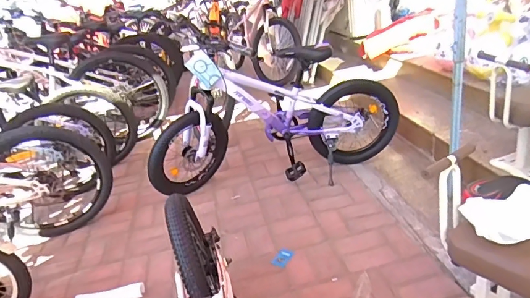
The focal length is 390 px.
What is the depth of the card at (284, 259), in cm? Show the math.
Endpoints: (289, 249), (276, 266)
True size ≈ 7.8 cm
Size in the image = √((289 - 276)² + (266 - 249)²) = 21 px
Distance from the camera = focal length × true size / size in the image = 390 × 7.8 / 21 = 144.9 cm
